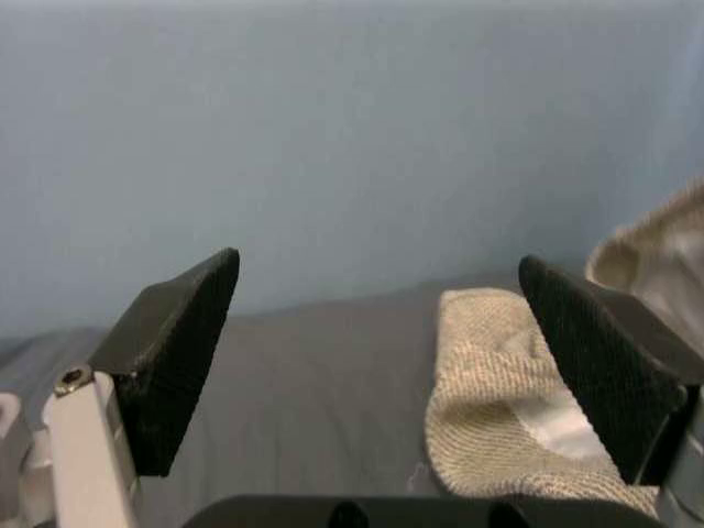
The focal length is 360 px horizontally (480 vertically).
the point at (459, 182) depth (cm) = 60.2
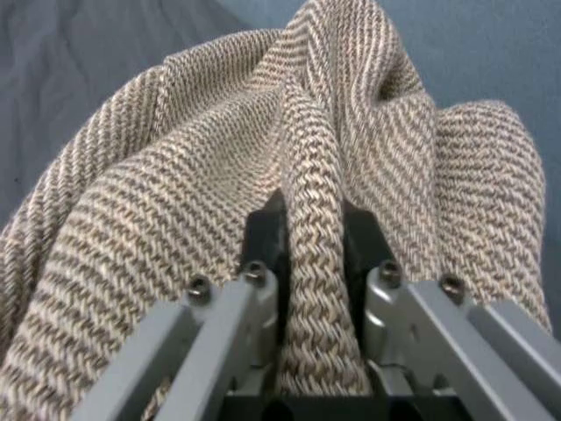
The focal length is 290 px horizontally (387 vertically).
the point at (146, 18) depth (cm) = 32.1
